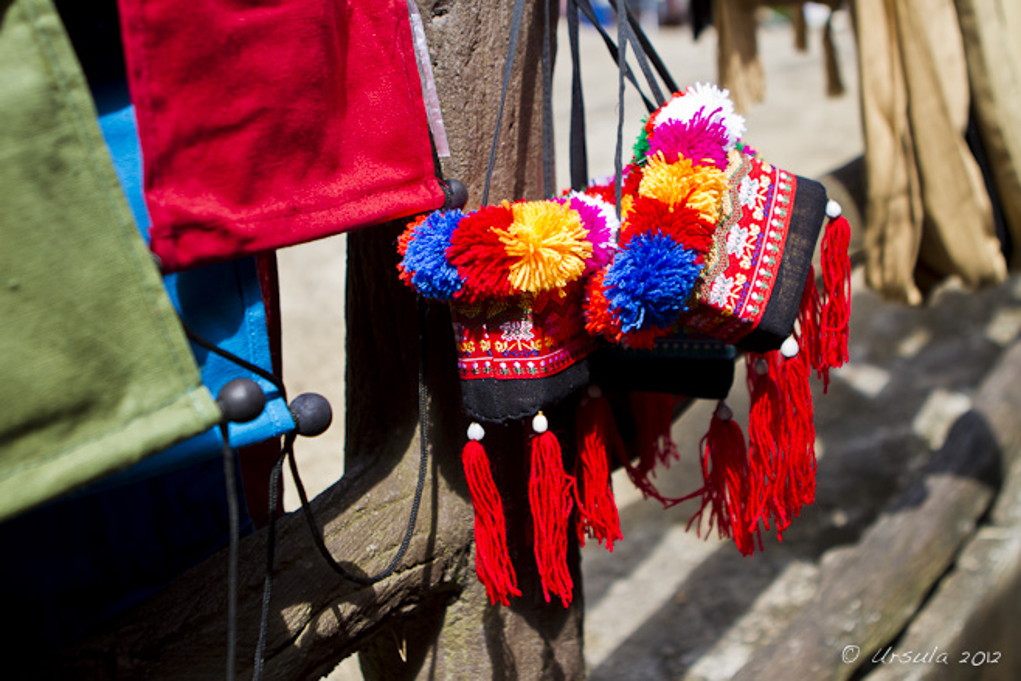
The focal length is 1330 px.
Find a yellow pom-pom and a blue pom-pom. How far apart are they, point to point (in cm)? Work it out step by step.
Yellow pom-pom: pixel (545, 245), depth ~ 52.2 cm
Blue pom-pom: pixel (650, 281), depth ~ 52.3 cm
Offset in the image plane ~ 4.4 cm
Depth offset = 52.3 - 52.2 = 0.1 cm
Straight-line distance = sqrt(offset in the image plane**2 + depth offset**2) = sqrt(4.4**2 + 0.1**2) = 4.4 cm
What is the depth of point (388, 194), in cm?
52.8
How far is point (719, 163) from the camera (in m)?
0.555
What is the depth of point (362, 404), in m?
0.648
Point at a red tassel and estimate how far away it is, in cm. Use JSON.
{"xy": [550, 512], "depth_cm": 58.6}
